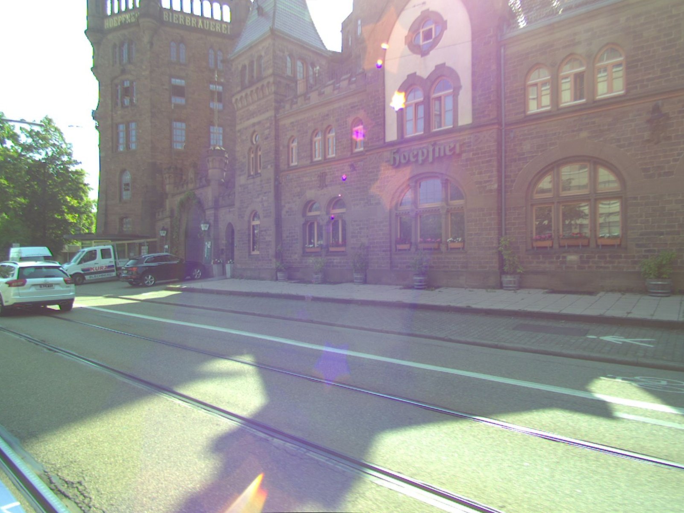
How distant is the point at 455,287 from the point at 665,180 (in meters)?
6.22

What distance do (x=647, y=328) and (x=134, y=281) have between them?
67.9 ft

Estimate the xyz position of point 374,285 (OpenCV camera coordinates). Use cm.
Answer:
(122, 108, 1665)

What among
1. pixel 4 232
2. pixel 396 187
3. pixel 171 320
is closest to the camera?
pixel 171 320

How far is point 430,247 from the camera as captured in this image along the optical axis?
15.5 metres

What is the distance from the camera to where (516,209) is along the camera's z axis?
13967mm

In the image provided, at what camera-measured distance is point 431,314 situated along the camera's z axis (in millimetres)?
10750

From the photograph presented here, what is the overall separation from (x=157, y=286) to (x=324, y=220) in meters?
9.72

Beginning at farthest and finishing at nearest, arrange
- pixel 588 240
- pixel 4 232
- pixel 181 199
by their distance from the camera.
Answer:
pixel 4 232 > pixel 181 199 > pixel 588 240

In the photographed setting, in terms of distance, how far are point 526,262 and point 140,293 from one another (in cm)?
1590

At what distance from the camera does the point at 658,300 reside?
10.7 meters

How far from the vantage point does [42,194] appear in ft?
179

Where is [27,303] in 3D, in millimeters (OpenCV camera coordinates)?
(-7803, 1140, 10100)

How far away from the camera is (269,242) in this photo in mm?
20562

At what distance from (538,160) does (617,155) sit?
2011 millimetres

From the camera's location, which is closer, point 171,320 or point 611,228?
point 171,320

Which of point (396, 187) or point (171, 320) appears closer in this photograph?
point (171, 320)

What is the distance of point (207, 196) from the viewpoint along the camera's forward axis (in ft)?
85.1

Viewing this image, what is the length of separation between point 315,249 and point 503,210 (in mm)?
8373

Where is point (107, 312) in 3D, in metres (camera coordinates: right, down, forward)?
(-6.85, 1.60, 12.03)

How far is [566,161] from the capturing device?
13245mm

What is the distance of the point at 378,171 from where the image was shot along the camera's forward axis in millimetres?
16606

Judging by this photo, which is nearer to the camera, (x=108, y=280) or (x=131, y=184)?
(x=108, y=280)
